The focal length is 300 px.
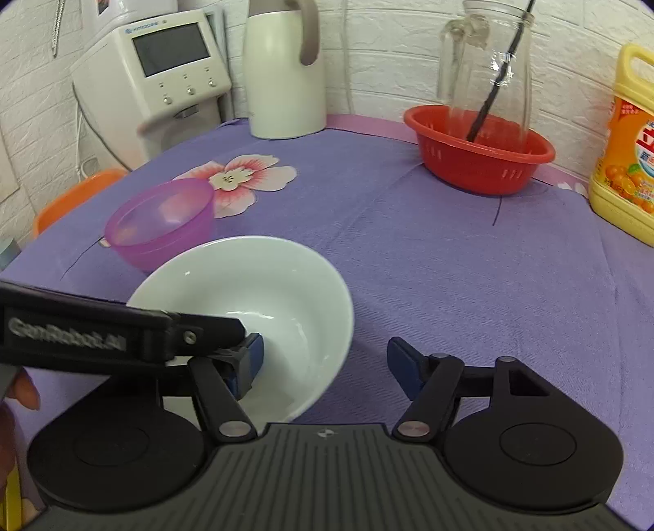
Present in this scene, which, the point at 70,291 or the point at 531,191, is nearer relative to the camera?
the point at 70,291

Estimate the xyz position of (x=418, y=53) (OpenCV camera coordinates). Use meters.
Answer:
(0.140, -0.325, 0.369)

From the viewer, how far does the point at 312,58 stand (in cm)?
34.8

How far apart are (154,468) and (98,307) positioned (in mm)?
50

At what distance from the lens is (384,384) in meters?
0.153

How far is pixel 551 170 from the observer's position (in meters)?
0.340

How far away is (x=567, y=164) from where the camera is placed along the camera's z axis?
1.104 ft

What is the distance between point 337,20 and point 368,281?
1.508 feet

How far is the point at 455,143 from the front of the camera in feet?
0.829

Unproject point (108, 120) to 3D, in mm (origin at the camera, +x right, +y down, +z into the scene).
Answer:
(-502, -335, 508)

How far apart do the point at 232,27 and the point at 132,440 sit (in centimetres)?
71.7

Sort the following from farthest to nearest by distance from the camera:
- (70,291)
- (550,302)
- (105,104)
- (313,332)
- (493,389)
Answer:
(105,104)
(70,291)
(550,302)
(313,332)
(493,389)

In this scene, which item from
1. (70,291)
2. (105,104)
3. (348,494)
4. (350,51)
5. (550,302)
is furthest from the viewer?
(105,104)

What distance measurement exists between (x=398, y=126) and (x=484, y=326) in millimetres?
377

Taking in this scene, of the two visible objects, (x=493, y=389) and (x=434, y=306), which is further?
(x=434, y=306)

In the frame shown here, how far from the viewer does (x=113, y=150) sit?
1.916ft

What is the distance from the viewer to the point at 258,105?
0.420 meters

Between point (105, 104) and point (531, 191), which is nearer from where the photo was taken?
point (531, 191)

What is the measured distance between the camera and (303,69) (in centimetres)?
37.7

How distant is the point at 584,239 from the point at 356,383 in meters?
0.280

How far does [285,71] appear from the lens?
374mm

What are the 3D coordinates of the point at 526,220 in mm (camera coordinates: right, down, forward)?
(202, -46, 259)

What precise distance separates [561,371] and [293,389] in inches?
6.51
